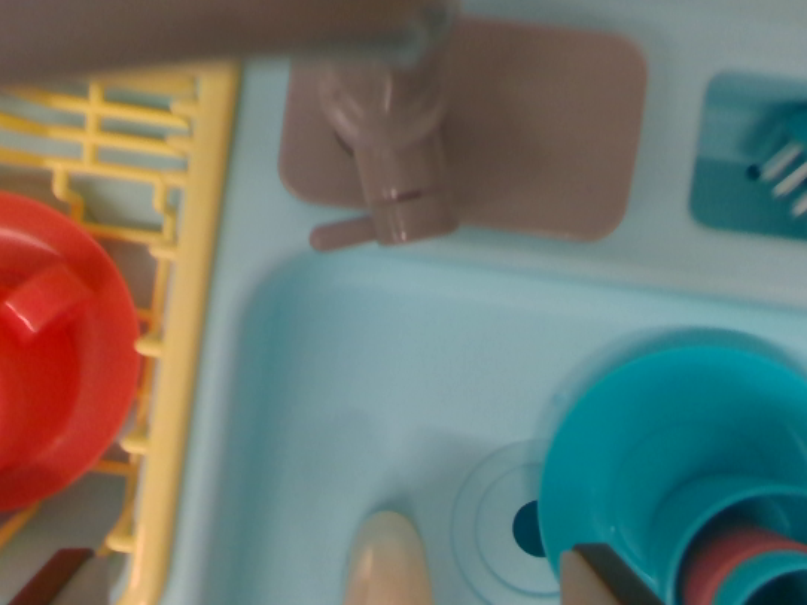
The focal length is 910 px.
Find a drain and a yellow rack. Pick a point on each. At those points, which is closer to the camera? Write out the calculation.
Drain: at (517, 523), depth ≈ 29.7 cm
Yellow rack: at (189, 337), depth ≈ 23.0 cm
Depths: 23.0 < 29.7
Closer to the camera: yellow rack
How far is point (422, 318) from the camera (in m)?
0.295
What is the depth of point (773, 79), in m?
0.235
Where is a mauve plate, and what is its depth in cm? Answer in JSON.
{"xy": [553, 128], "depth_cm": 21.7}
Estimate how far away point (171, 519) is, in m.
0.234
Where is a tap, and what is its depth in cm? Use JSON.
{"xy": [392, 143], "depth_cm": 17.6}
